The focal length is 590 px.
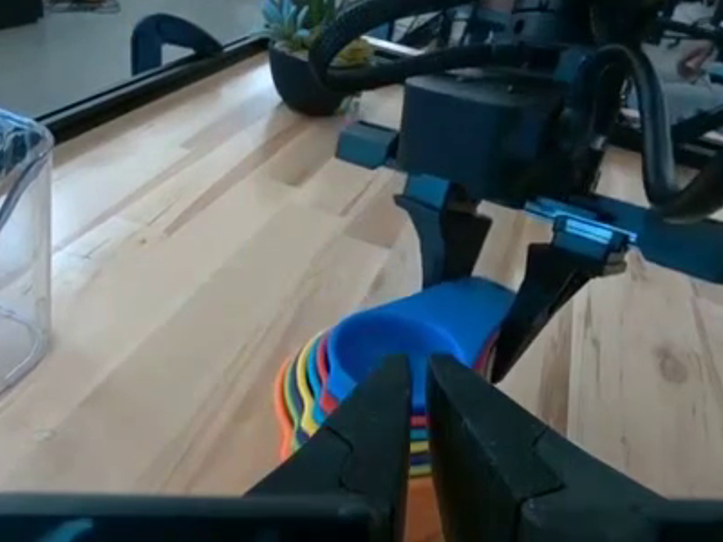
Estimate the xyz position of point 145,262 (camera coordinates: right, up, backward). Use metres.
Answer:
(-0.133, 0.005, -0.362)

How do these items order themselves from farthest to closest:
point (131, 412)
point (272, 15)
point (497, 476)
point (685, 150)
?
point (685, 150)
point (272, 15)
point (131, 412)
point (497, 476)

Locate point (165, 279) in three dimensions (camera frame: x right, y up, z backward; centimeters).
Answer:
(-11.8, -0.5, -35.2)

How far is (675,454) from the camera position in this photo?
11.98 inches

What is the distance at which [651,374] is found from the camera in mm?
356

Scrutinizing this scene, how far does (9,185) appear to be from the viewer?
233 millimetres

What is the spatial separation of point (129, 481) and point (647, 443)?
258 millimetres

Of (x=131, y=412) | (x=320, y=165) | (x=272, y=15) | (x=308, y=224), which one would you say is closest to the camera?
(x=131, y=412)

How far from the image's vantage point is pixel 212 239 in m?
0.395

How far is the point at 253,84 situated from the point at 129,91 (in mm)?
155

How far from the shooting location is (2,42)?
9.464ft

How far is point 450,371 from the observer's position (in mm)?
96

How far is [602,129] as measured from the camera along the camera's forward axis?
233 millimetres

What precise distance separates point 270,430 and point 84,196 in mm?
241

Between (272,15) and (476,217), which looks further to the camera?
(272,15)

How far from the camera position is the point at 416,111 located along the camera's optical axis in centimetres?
20.5

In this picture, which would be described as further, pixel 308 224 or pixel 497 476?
pixel 308 224

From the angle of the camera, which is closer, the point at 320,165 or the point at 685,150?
the point at 320,165

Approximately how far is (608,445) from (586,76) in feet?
0.623

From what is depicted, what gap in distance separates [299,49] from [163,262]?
289mm

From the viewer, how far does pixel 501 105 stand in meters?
0.187

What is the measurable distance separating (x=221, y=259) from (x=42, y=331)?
0.114 meters

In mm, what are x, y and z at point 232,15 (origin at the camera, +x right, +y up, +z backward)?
(-815, 1613, -3714)
